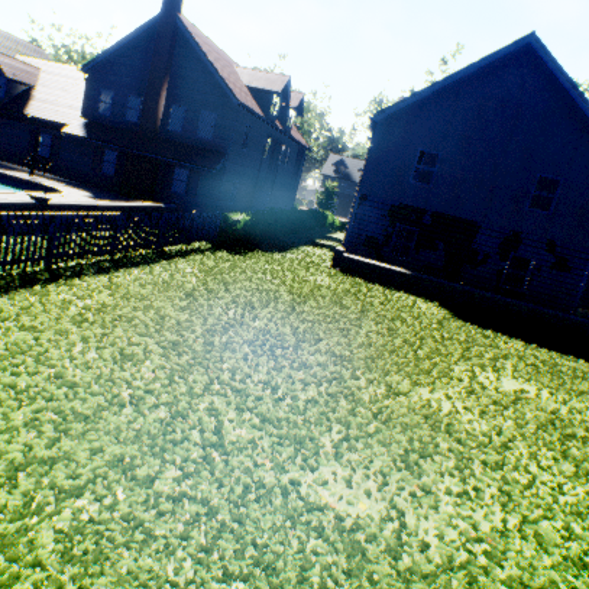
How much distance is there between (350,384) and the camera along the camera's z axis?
8.33m

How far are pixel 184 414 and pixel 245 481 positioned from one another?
1378mm

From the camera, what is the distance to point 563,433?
8883 mm

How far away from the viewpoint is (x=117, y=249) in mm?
12933

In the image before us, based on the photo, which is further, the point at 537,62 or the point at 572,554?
the point at 537,62

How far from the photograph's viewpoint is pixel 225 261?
53.1 feet

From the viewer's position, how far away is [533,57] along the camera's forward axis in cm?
1927

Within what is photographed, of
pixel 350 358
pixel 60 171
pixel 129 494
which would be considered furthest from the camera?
pixel 60 171

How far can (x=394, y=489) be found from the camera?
5783 millimetres

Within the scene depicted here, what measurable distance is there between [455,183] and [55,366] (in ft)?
61.8

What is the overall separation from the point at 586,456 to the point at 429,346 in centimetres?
442

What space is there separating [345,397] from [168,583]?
4.55 m

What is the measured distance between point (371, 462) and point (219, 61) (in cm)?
2797

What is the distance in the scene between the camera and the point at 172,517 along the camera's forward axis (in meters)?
4.27

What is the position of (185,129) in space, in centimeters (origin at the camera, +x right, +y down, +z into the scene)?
(-650, -989, 2666)

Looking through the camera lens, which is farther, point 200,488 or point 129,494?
point 200,488

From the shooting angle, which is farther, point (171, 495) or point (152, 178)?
point (152, 178)

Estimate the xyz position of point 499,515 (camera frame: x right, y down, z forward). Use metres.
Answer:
(2.44, 2.63, 5.91)

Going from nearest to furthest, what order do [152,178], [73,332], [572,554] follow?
[572,554] → [73,332] → [152,178]

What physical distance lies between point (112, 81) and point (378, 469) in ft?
94.6

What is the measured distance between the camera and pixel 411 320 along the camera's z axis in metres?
14.5

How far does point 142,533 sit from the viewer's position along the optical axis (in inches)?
161

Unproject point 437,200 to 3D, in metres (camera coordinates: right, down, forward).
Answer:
(6.42, -4.31, 21.08)
